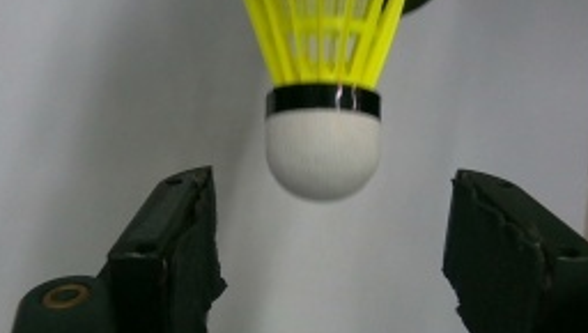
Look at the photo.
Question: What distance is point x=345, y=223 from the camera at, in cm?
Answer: Looks like 22.7 cm.

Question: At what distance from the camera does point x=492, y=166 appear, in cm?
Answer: About 24.0 cm.

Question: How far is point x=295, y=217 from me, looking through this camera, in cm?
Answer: Approximately 22.6 cm.

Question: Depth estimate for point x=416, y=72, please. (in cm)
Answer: The depth is 24.8 cm.

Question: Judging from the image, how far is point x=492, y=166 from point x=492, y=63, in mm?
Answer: I get 54 mm.

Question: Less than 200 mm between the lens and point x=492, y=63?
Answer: no

